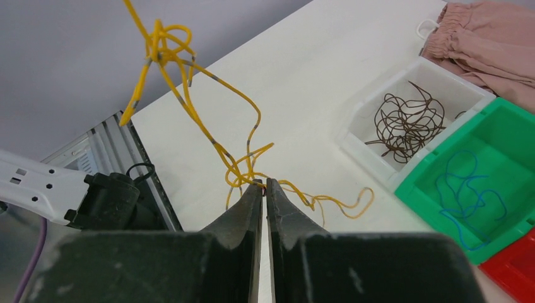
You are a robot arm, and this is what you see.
### The white bin at <461, 97> length? Tell me briefly.
It's 0.186 m long.

### Estimate the distance that separates the white bin at <461, 97> and the pink cloth at <482, 41>. Tell me briefly.
About 0.105 m, straight-line.

